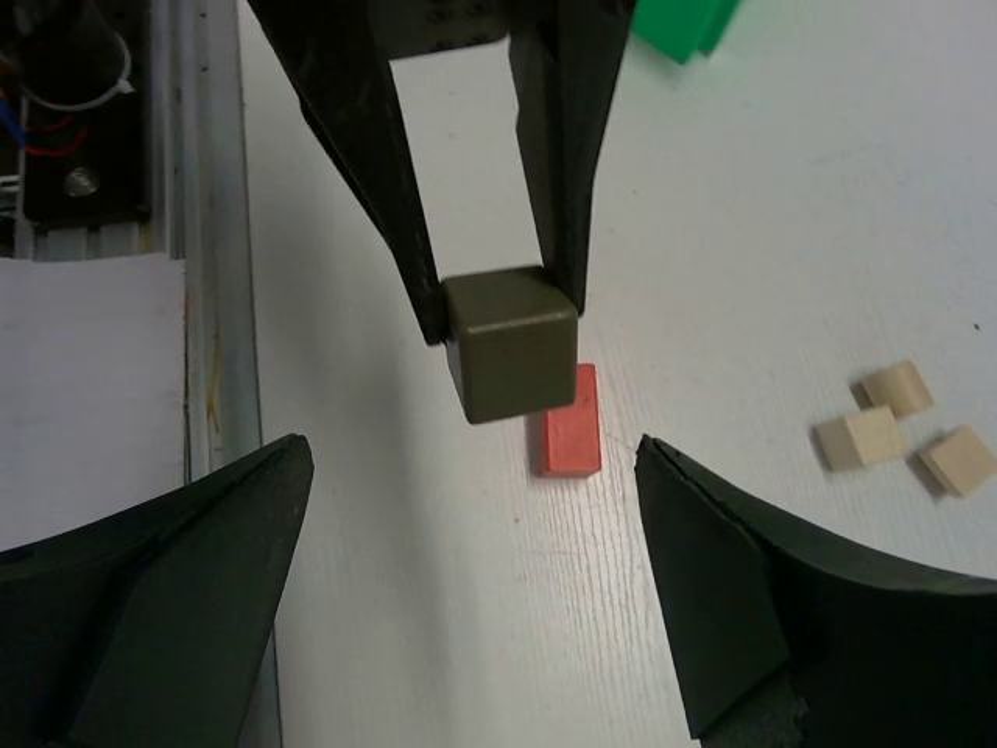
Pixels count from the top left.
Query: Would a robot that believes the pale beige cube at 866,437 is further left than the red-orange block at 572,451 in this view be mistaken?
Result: yes
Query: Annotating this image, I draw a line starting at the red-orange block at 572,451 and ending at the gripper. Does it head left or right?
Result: left
